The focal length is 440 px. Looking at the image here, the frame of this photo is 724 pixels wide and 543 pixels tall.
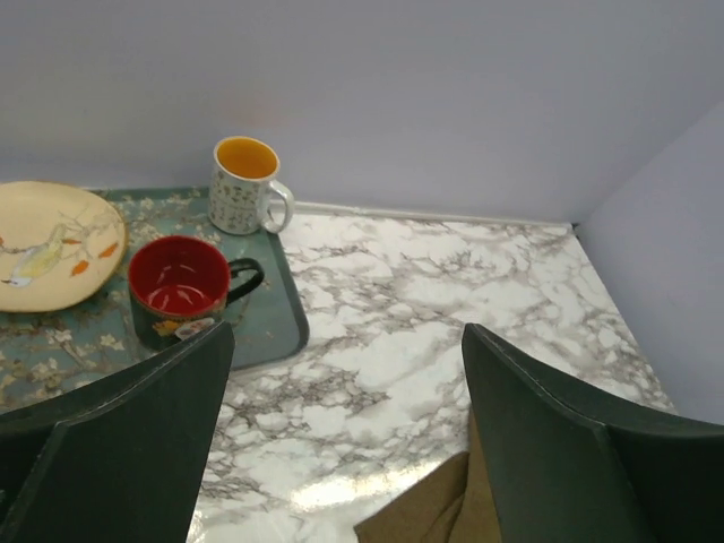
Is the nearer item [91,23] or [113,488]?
[113,488]

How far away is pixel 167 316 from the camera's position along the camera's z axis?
45.3 centimetres

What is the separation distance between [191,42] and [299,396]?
17.61 inches

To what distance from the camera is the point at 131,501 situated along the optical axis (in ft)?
0.28

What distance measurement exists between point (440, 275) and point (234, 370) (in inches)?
15.34

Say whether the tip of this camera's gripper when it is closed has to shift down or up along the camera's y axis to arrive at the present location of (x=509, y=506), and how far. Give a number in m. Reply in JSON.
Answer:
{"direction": "down", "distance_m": 0.036}

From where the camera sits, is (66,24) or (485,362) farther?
(66,24)

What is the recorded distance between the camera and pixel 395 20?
1.772 ft

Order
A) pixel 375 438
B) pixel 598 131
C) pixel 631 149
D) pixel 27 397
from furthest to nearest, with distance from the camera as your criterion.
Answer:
pixel 631 149 > pixel 598 131 > pixel 375 438 > pixel 27 397

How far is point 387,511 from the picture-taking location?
53.1 centimetres

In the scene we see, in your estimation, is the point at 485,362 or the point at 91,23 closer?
the point at 485,362

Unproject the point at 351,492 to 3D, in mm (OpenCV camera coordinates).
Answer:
(-17, 259, 529)

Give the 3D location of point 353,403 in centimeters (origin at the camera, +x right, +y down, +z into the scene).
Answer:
(-1.5, 16.9, 59.4)

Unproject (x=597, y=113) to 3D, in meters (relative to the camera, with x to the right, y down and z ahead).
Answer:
(0.394, -0.276, 0.743)

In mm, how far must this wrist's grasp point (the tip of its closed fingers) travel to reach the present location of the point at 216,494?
427

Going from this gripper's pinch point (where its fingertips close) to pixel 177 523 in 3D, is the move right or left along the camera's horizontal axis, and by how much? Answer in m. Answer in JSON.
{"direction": "left", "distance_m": 0.039}

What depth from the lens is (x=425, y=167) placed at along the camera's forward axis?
2.514 feet

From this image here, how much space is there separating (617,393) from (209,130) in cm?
78.6

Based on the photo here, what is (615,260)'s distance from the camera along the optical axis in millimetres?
951

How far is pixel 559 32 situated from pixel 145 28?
52.6cm

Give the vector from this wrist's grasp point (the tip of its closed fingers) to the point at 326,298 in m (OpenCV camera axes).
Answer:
(-0.052, 0.013, 0.522)

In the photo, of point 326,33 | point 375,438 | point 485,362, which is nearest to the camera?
point 485,362

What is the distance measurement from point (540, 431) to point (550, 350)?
2.459ft

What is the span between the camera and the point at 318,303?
0.66 metres

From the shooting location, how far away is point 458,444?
0.61 metres

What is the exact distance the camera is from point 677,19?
24.48 inches

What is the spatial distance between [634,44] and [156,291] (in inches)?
29.24
